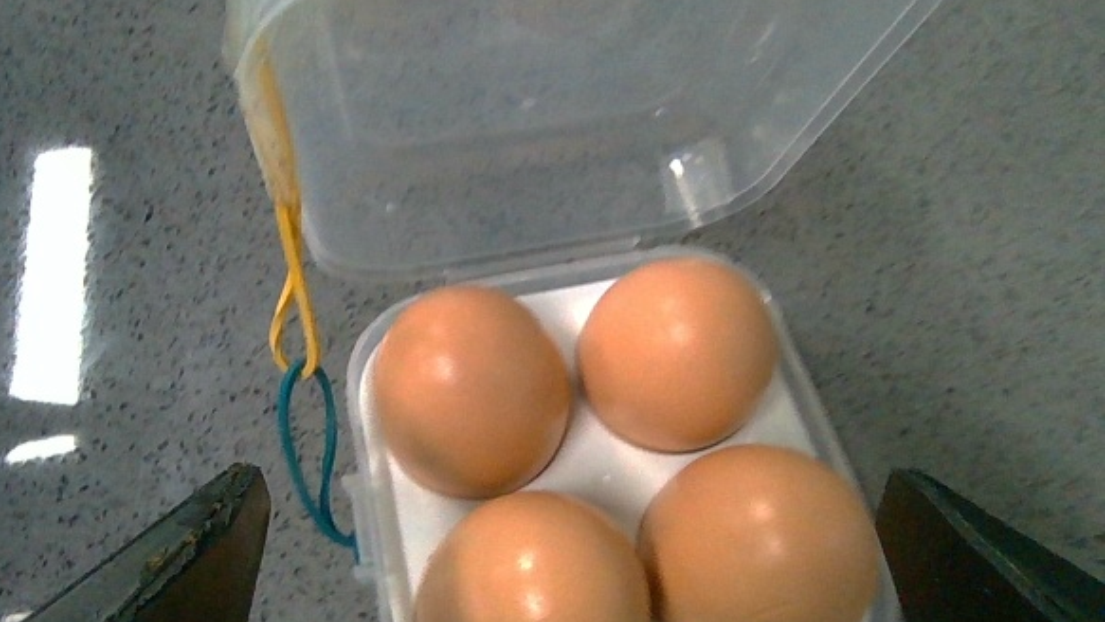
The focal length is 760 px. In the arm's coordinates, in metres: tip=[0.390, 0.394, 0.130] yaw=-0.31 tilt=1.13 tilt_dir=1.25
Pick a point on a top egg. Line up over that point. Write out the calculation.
Top egg: at (470, 382)
Where the gripper would land: (540, 553)
Error right in the picture ~ -0.012 m
Error up in the picture ~ 0.032 m
Picture right, in the arm's axes = (cos(yaw), sin(yaw)) = (cos(-0.31), sin(-0.31)) = (0.952, -0.305)
Picture up, in the arm's axes = (-sin(yaw), cos(yaw)) = (0.305, 0.952)
Move = error right * picture right + error up * picture up = -0.012 * (0.952, -0.305) + 0.032 * (0.305, 0.952) = (-0.002, 0.034) m
Goal = tip + move = (0.390, 0.394) + (-0.002, 0.034) = (0.388, 0.428) m
Distance to move = sqrt((-0.002)**2 + 0.034**2) = 0.034 m
Lined up before the move (within 0.02 m)? 0.034 >= 0.02, so no
